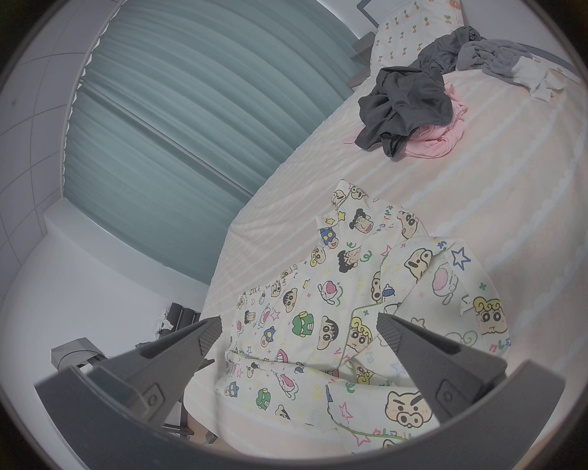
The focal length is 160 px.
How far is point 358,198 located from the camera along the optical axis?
1.057ft

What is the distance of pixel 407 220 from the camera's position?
224 millimetres

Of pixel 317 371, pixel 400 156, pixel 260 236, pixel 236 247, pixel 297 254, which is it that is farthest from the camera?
pixel 236 247

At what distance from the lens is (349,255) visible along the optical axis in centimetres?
29.2

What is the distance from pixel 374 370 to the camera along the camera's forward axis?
0.534 feet

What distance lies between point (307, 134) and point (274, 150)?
1.038 feet

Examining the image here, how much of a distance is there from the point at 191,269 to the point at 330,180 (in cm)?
226.6

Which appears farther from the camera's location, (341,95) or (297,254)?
(341,95)

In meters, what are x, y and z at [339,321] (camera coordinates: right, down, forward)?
(0.071, 0.136, 0.234)

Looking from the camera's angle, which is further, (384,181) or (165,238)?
(165,238)

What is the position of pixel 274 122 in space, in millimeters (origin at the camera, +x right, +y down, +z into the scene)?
(-157, -912, 1175)

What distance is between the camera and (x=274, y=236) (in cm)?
60.1

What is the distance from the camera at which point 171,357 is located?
45mm

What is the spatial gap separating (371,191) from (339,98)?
129.5 centimetres

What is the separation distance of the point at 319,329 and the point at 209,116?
1.55 meters

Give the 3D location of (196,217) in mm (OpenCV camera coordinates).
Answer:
(-1040, -185, 1605)

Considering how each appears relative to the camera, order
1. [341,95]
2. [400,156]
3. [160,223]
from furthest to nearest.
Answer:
[160,223] > [341,95] > [400,156]

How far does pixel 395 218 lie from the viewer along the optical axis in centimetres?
24.4

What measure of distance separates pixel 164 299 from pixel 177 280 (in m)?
0.33

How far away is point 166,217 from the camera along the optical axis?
5.011ft

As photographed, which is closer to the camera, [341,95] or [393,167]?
[393,167]

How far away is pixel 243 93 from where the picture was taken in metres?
1.00

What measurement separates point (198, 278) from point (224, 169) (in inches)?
64.63
